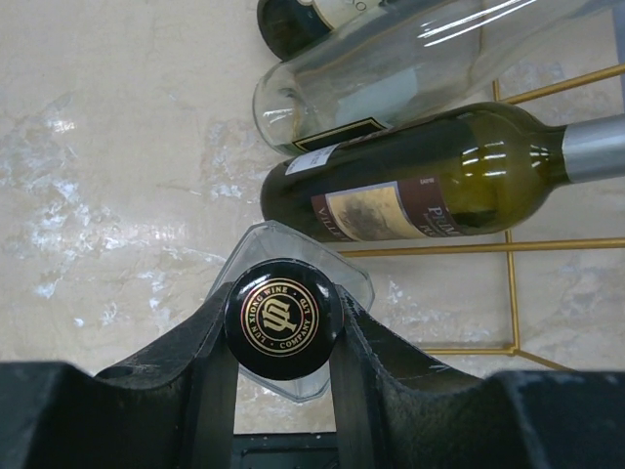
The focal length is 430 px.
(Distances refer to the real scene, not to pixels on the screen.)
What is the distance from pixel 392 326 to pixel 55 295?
0.325 meters

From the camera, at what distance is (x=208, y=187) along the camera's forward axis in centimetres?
40.4

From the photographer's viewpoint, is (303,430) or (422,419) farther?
(303,430)

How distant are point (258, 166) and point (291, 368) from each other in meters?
0.316

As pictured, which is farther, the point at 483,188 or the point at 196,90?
the point at 196,90

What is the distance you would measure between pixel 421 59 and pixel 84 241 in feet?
1.119

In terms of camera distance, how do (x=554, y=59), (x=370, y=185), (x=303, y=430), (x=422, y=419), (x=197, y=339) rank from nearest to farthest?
(x=422, y=419)
(x=197, y=339)
(x=370, y=185)
(x=303, y=430)
(x=554, y=59)

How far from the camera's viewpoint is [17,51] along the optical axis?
42.2 centimetres

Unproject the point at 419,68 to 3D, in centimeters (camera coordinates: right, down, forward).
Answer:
(6.5, -10.1, 26.4)

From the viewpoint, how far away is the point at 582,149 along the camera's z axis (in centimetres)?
19.9

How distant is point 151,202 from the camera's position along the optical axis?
0.404 m

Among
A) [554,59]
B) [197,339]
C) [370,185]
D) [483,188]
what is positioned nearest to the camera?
[197,339]

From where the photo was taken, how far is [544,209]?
0.395 meters

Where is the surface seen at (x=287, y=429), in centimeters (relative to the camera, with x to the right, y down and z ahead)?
(-2.3, 17.8, 38.2)

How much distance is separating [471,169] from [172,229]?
0.924 ft

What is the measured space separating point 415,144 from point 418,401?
0.208 m

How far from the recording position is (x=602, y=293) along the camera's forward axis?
1.270 ft

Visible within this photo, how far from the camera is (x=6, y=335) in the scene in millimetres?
395

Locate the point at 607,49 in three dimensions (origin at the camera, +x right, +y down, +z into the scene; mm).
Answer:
(273, -171, 407)

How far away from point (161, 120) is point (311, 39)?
169mm

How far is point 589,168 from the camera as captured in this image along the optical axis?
202 millimetres

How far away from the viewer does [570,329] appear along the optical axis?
38.4 cm
